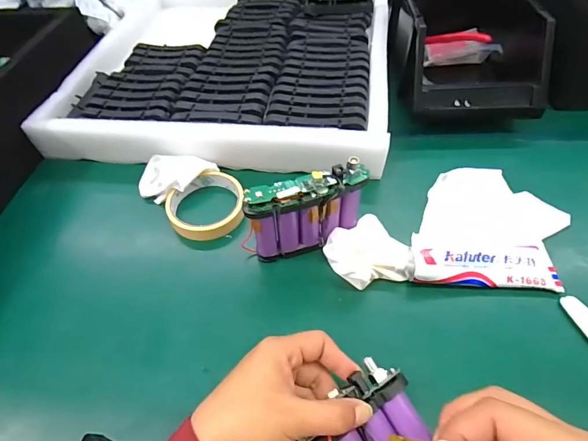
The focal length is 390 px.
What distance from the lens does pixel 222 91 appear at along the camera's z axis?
525 millimetres

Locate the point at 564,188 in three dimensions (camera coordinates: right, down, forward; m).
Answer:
(0.296, -0.036, 0.449)

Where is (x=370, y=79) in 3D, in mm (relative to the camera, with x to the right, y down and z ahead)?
(100, -188, 519)

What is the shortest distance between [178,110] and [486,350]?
42.9cm

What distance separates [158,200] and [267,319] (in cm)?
19.9

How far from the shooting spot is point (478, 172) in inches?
18.19

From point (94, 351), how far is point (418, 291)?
304 mm

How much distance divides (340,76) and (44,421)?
0.497 m

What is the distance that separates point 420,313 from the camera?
1.218 ft

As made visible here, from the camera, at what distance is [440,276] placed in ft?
1.202

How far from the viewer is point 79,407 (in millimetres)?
323

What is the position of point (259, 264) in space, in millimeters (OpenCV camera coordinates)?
(-36, 45, 411)

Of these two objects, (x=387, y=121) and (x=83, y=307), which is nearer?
(x=83, y=307)

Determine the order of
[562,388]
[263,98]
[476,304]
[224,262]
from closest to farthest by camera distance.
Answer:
[562,388]
[476,304]
[224,262]
[263,98]

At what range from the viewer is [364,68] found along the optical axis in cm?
53.8

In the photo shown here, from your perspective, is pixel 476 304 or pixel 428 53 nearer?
pixel 476 304

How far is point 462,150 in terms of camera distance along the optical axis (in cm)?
48.5

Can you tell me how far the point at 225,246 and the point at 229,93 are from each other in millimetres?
223

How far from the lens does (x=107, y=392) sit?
1.092 ft

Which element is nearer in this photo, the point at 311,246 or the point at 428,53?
the point at 311,246

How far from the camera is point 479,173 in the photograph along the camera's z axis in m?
0.461

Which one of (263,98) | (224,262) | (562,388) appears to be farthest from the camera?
(263,98)

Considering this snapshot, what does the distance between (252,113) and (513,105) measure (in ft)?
1.036
